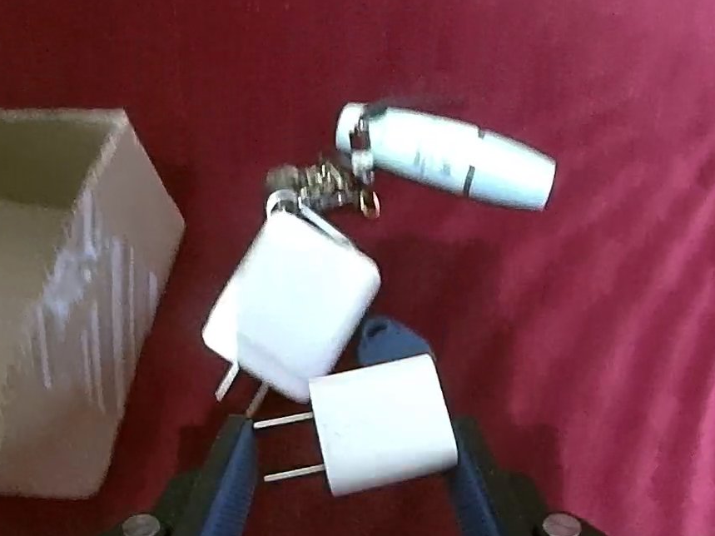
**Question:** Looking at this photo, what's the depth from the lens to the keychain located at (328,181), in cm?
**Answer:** about 19.5 cm

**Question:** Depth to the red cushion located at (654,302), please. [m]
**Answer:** about 0.188 m

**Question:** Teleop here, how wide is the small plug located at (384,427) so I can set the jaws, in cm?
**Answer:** about 2.9 cm

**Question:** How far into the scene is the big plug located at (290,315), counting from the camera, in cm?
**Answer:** about 16.3 cm

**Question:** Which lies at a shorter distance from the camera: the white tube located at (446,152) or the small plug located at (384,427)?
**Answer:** the small plug

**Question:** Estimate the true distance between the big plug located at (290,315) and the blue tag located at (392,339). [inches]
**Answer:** about 1.6 in

